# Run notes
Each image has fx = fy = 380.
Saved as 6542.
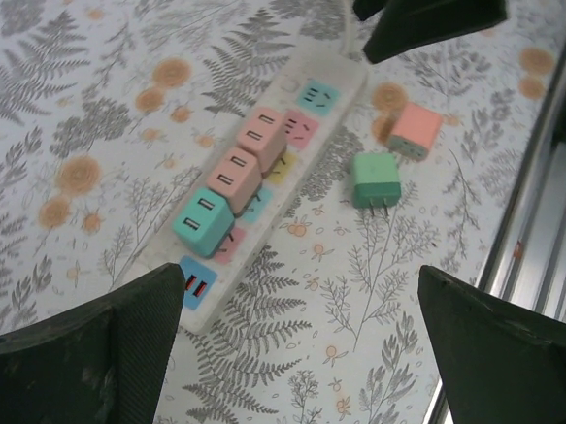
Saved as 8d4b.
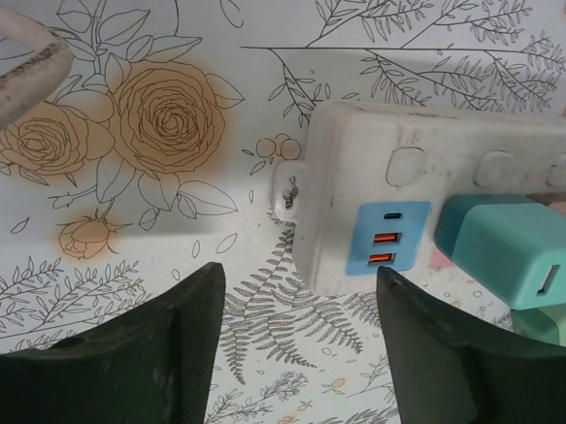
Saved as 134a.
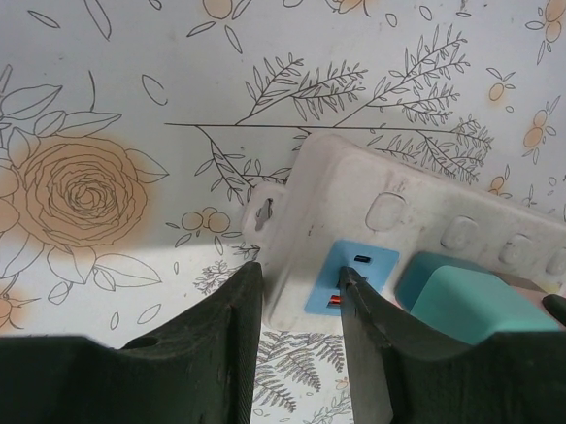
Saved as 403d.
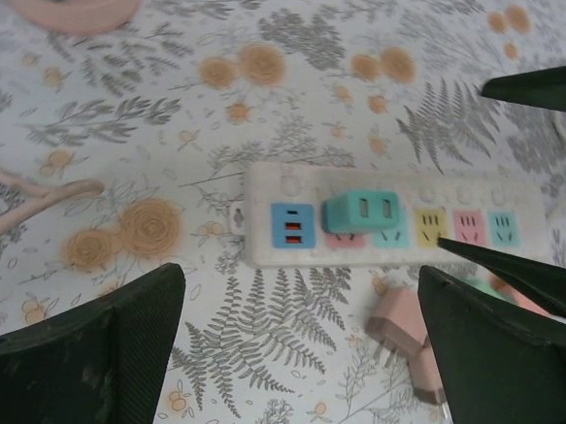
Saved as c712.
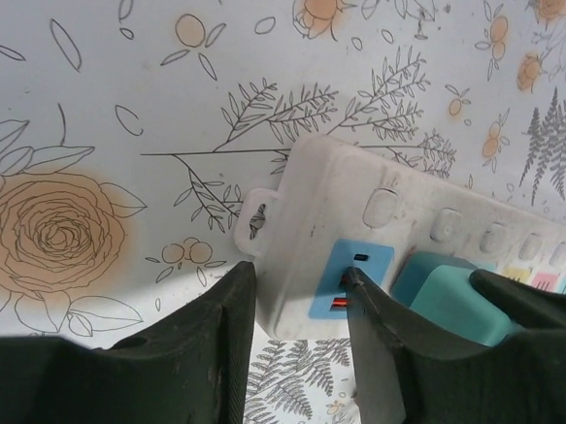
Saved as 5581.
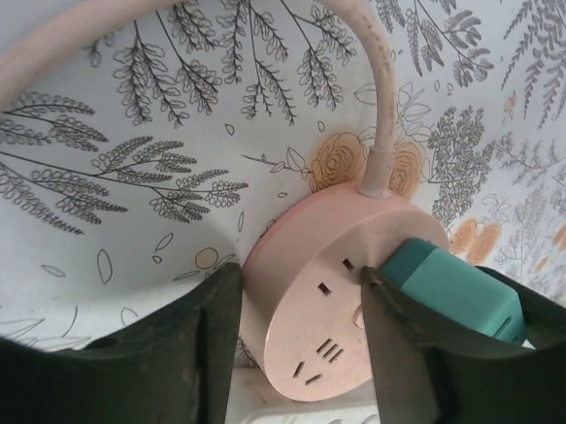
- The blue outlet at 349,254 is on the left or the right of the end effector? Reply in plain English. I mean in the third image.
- To line up with the blue outlet at 349,254, the gripper must shift right.
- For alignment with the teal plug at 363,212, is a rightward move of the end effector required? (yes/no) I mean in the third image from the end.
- yes
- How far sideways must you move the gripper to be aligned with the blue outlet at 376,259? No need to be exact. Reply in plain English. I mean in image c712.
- Relative to the jaws, the side-to-side position of the blue outlet at 376,259 is 31mm to the right.
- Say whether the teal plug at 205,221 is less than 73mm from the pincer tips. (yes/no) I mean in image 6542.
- no
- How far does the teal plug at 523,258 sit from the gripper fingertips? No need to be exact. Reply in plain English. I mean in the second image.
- The separation between the fingertips and the teal plug at 523,258 measures 78mm.
